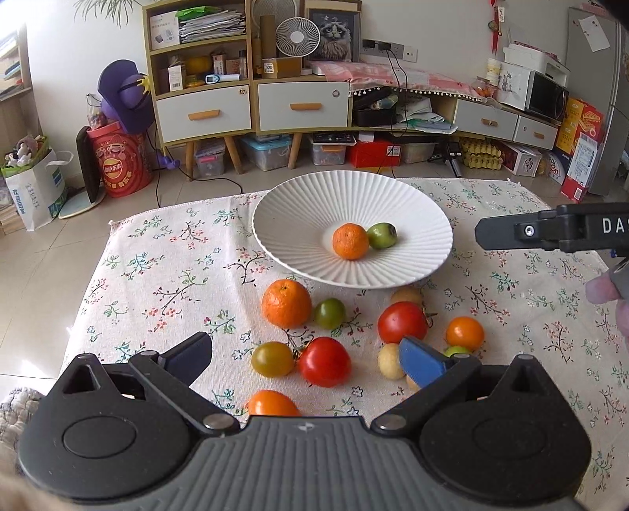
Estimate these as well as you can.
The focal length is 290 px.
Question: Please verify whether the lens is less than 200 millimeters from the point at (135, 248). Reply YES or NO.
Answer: NO

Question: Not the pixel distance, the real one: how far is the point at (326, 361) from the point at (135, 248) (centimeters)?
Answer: Roughly 27.8 centimeters in a straight line.

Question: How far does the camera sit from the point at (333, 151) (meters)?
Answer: Close to 1.188 meters.

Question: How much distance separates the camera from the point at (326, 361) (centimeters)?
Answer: The camera is 19.3 centimeters from the point at (326, 361).

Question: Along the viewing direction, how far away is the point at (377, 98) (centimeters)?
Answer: Depth: 100.7 centimeters.

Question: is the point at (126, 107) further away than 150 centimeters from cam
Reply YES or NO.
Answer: NO

